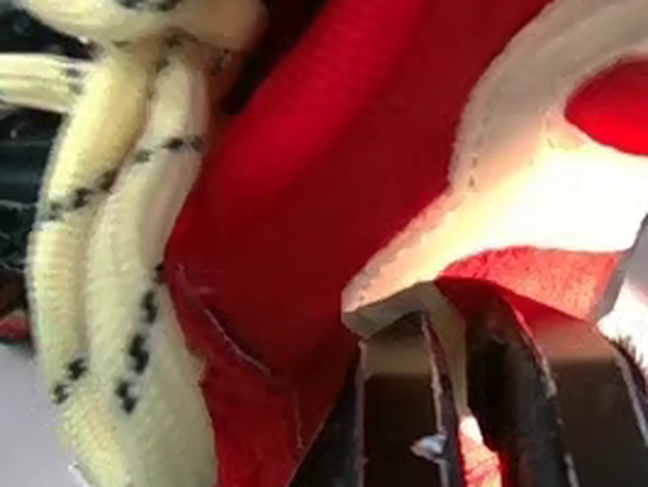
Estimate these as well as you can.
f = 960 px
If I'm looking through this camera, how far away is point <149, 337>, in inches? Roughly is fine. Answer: 3 inches
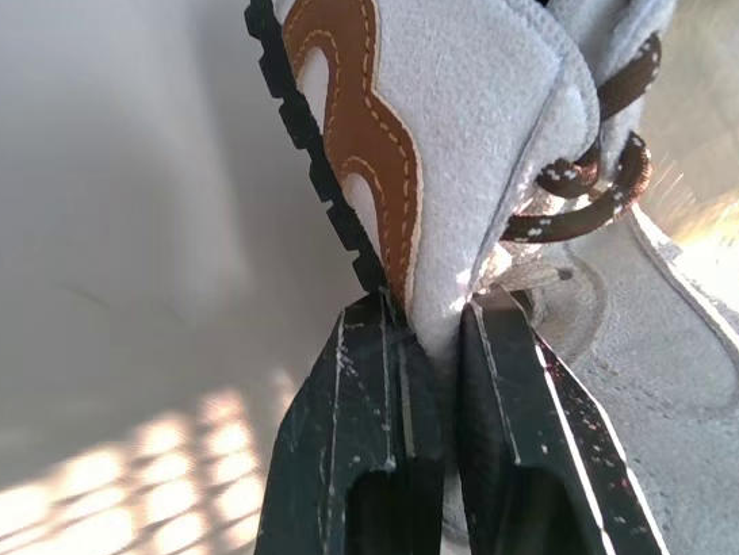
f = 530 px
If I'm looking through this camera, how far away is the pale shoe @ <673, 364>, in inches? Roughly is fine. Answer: 4 inches
